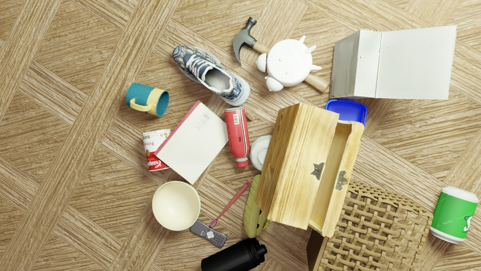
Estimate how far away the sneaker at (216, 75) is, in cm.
99.8
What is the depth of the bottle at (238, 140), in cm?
103.0
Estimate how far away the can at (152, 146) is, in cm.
106.2
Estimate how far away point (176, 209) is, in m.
1.029
